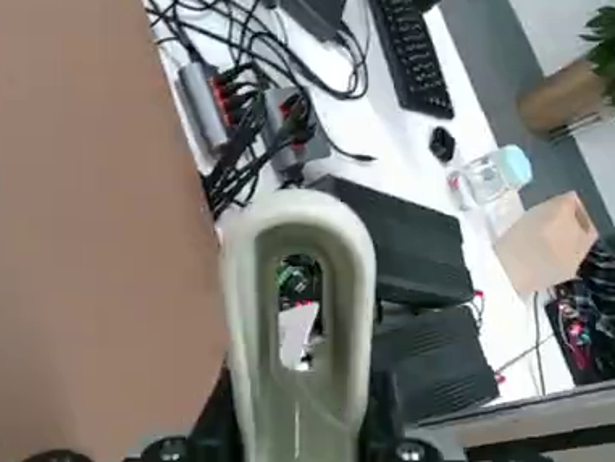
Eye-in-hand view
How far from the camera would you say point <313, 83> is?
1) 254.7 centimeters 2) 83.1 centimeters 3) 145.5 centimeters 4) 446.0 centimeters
2
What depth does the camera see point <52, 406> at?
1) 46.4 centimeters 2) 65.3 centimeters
1
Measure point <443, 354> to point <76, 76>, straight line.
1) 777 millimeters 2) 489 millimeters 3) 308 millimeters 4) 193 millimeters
2
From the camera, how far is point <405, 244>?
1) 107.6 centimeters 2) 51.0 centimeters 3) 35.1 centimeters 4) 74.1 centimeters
4
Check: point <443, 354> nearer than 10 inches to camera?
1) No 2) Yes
1
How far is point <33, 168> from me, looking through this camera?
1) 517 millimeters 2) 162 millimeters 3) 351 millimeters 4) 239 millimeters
1
